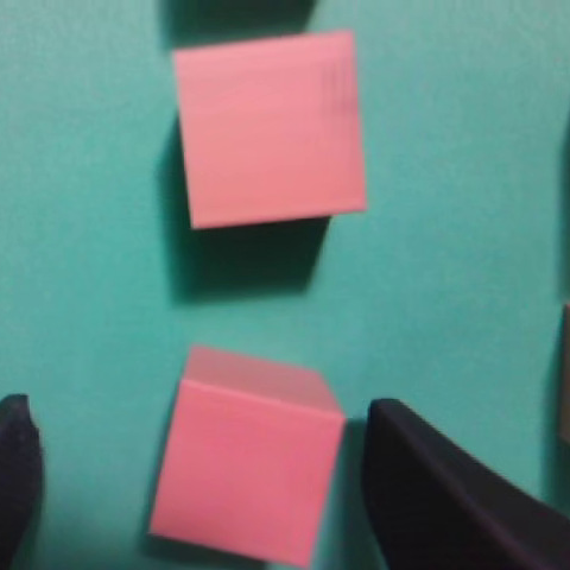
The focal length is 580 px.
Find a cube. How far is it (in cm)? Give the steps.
Location: (257, 424)
Edge pixels: (168, 437), (330, 475)
Size in the image = sqrt((330 - 168)**2 + (475 - 437)**2) = 166 px
Actual size ~ 3.1 cm
Depth = focal length * actual size / size in the image = 580 * 3.1 / 166 = 10.8 cm
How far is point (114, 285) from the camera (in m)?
0.138
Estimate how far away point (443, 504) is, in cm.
8.5
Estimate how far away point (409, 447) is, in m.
0.096
